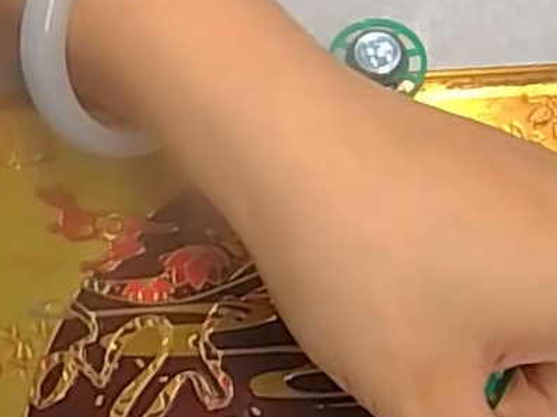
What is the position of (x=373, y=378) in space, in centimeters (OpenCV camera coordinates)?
(1.8, 3.1, 15.5)

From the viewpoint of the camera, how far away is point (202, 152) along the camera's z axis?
0.160 m

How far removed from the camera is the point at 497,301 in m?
0.148

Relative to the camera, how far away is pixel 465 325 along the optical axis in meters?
0.149

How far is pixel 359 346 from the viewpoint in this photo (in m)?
0.154

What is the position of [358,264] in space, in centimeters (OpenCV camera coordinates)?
(1.5, 1.0, 15.0)

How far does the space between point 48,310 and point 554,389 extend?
0.410 feet

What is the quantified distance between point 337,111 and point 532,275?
48 mm

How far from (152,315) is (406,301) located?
0.086 meters

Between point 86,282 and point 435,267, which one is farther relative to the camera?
point 86,282

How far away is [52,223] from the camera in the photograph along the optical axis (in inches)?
8.84

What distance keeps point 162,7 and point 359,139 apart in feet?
0.162

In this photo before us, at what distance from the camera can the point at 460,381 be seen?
0.501 feet

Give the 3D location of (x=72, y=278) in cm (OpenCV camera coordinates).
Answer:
(-5.3, 1.8, 22.0)

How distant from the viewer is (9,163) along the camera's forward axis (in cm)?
23.1

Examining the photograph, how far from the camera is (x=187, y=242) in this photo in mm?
220

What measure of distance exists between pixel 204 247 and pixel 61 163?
0.047m

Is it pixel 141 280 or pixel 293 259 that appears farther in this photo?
pixel 141 280

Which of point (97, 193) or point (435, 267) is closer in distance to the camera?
point (435, 267)

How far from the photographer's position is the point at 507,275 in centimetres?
14.8

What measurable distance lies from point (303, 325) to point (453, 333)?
29 millimetres
